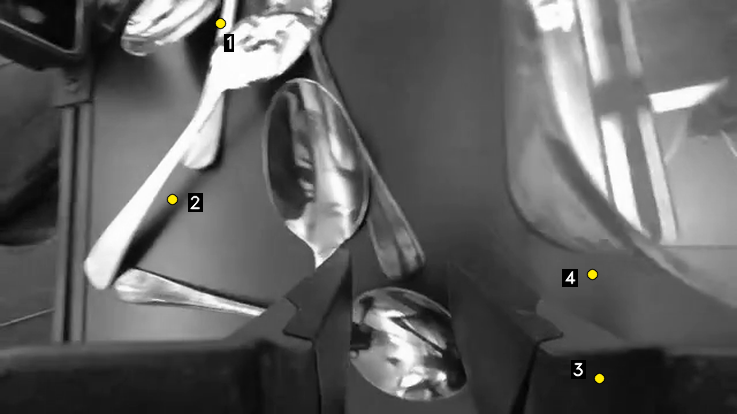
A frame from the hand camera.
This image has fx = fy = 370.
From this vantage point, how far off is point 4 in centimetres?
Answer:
12.9 centimetres from the camera.
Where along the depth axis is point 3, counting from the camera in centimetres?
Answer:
It's 4.9 centimetres away.
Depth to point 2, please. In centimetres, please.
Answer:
The depth is 17.5 centimetres.
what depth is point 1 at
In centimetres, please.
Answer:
Maybe 17.7 centimetres.
